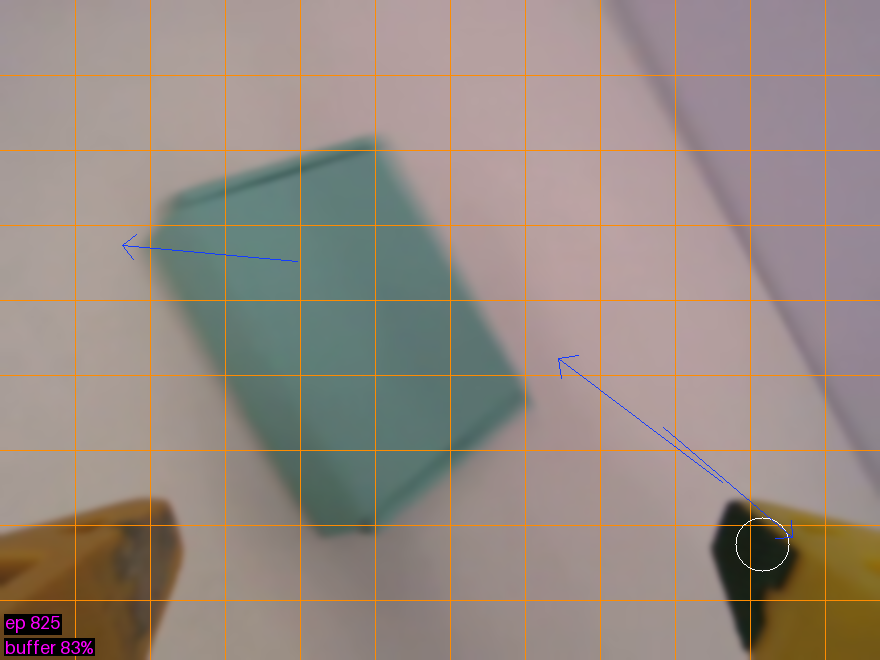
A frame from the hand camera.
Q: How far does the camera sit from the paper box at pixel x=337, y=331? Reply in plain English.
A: 213 millimeters.
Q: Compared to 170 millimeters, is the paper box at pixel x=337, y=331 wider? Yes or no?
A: no
